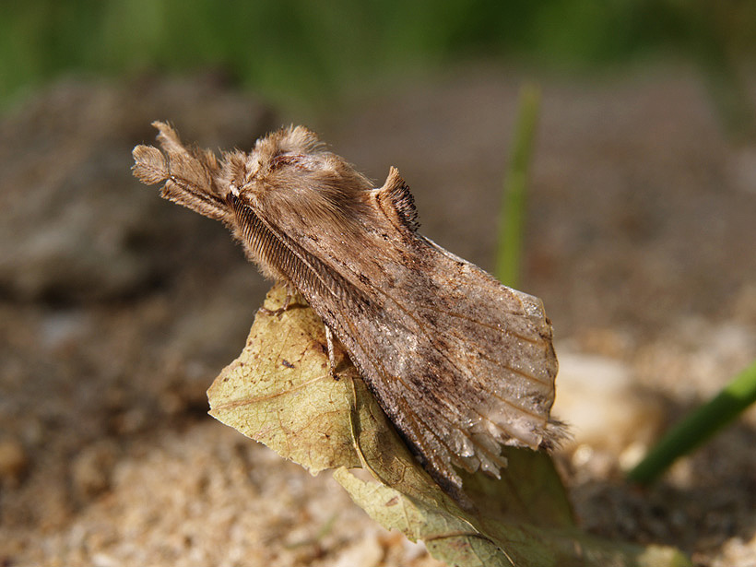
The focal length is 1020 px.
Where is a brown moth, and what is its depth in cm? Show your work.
Location: (380, 295)
Opposite edges: (159, 122), (553, 442)
Span in pixels = √((553 - 159)² + (442 - 122)²) = 508 px
Real span ≈ 2.4 cm
Distance = focal length × real span / span in pixels = 1020 × 2.4 / 508 = 4.8 cm
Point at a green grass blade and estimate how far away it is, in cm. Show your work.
Location: (516, 189)
Opposite edges: (505, 283), (529, 84)
Span in pixels = √((529 - 505)² + (283 - 84)²) = 200 px
Real span ≈ 1.4 cm
Distance = focal length × real span / span in pixels = 1020 × 1.4 / 200 = 7.1 cm
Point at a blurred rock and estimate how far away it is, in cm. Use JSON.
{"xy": [603, 405], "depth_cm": 7.1}
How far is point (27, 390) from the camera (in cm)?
7.7
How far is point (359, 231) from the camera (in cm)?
4.8
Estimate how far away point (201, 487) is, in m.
0.066
